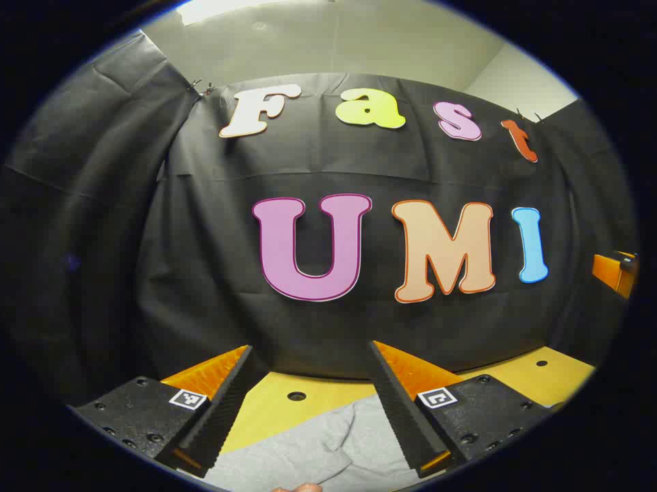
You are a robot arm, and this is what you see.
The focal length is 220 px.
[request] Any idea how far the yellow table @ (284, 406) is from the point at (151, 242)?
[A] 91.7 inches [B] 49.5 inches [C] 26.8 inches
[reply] [C]
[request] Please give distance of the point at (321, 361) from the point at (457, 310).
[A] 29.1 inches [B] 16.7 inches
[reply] [B]
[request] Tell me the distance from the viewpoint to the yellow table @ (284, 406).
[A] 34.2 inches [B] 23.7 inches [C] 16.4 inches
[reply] [C]
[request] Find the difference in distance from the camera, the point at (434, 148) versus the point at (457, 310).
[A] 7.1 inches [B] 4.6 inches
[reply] [B]
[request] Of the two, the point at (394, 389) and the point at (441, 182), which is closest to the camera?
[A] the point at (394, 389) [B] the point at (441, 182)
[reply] [A]
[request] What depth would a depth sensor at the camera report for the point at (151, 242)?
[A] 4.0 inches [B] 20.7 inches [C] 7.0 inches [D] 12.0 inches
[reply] [B]
